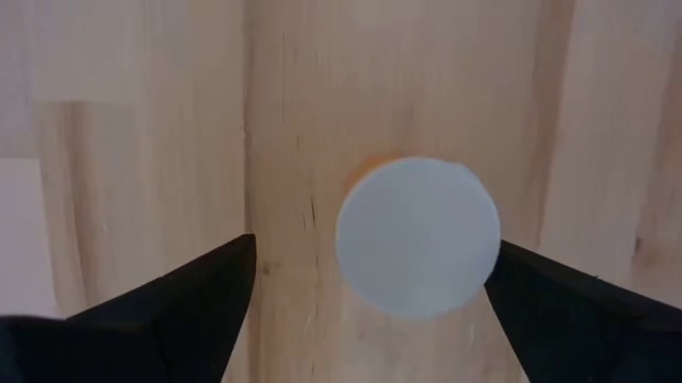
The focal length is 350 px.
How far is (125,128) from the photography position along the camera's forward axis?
15.2 cm

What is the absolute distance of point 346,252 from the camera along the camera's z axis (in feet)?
0.314

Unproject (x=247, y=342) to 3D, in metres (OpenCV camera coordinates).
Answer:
(-0.048, 0.073, 0.171)

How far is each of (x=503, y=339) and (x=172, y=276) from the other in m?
0.164

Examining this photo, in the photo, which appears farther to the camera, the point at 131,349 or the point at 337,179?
the point at 337,179

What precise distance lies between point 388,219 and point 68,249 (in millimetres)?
159

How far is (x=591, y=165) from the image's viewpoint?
0.521ft

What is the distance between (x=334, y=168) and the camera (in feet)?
0.515

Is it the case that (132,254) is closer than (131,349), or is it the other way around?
(131,349)

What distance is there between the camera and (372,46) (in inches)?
5.83

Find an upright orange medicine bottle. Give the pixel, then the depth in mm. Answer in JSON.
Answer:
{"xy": [419, 236], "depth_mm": 94}

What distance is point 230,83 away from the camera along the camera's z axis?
150 millimetres

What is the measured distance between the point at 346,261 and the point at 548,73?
128 millimetres

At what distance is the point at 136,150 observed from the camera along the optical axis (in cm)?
15.4

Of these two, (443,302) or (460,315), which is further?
(460,315)

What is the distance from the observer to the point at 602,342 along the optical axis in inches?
2.54

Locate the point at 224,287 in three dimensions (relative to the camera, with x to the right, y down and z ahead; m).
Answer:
(-0.028, 0.022, 0.081)

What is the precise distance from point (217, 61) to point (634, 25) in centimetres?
18.1
